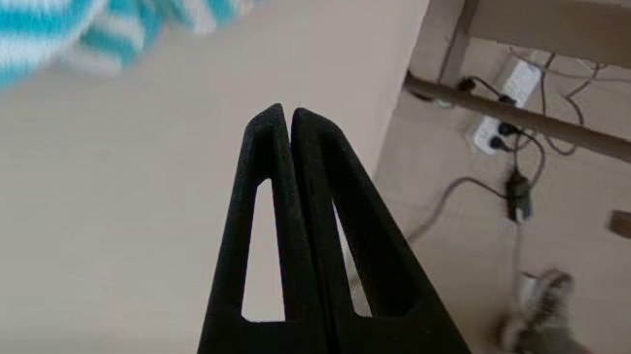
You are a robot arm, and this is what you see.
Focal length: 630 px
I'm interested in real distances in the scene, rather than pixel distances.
Determine the distance from point x=311, y=95 to point x=116, y=46. 9.0 cm.
Determine the distance from point x=176, y=18 to point x=148, y=28. 1.2 cm.
Tell me: point x=116, y=46 or point x=311, y=95, which is nearer the camera? Point x=116, y=46.
From this vantage point, how far off is point x=176, y=18? 23.4 cm.
In this photo, does point x=148, y=28 lie less than 30 cm from the point the shot was taken from? Return a boolean. True
